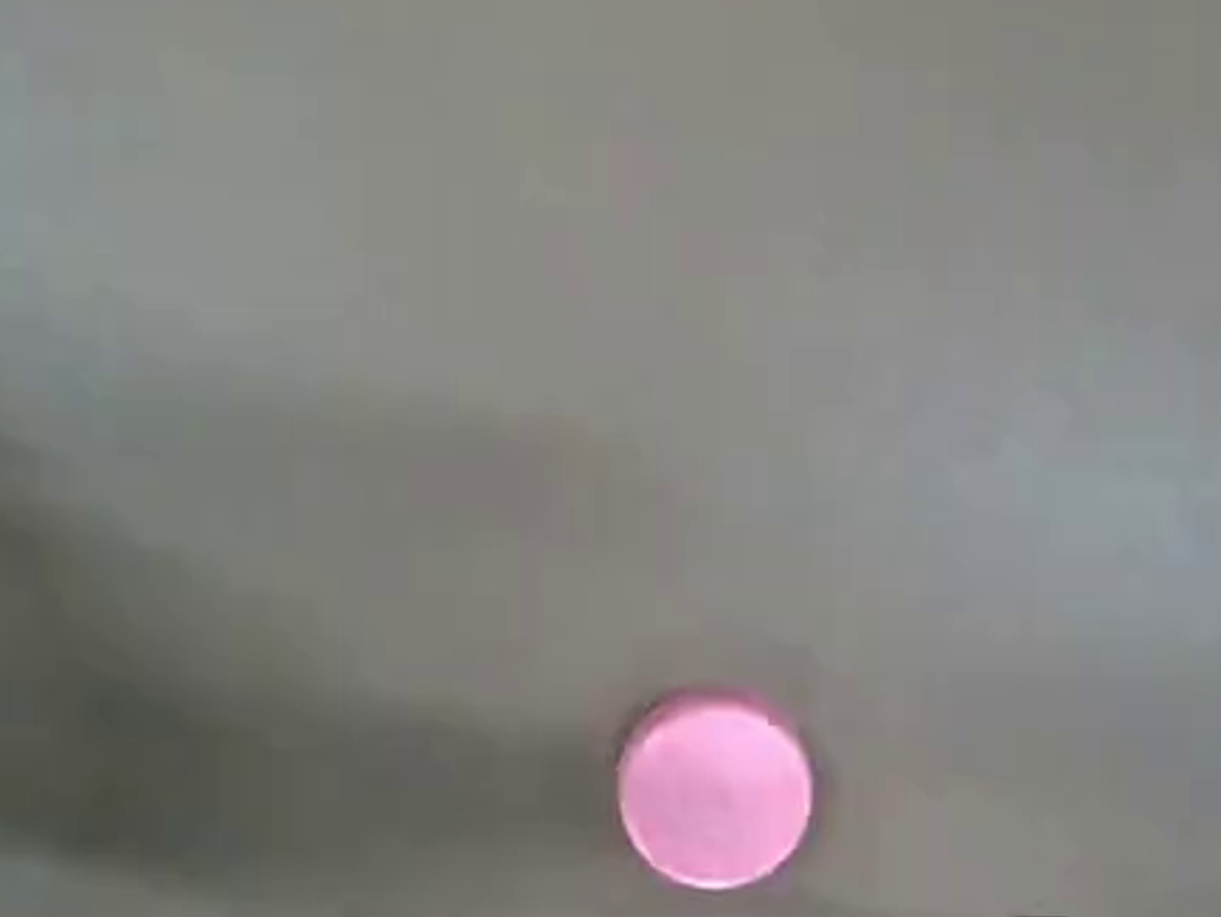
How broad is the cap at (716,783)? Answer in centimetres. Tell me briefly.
A grasp on the cap at (716,783) requires a jaw opening of about 4.1 cm.
